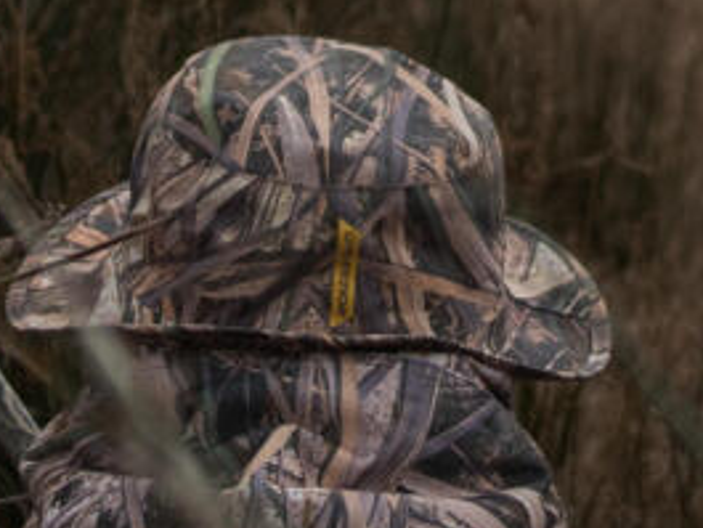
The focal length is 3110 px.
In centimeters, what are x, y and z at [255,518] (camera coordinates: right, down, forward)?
(-5, 12, 152)

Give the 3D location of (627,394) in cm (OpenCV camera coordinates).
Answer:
(32, 15, 364)

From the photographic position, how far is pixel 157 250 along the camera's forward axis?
1.63 meters

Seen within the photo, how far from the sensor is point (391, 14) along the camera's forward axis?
5013 millimetres

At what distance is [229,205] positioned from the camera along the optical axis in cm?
158

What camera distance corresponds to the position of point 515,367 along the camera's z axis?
5.35 ft

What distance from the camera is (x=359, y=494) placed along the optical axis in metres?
1.55

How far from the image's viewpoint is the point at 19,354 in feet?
9.05

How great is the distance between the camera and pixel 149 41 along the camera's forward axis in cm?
310

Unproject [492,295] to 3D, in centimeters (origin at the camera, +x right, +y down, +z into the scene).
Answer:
(7, 2, 162)

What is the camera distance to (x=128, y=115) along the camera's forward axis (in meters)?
3.31

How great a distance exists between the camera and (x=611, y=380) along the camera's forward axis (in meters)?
3.72
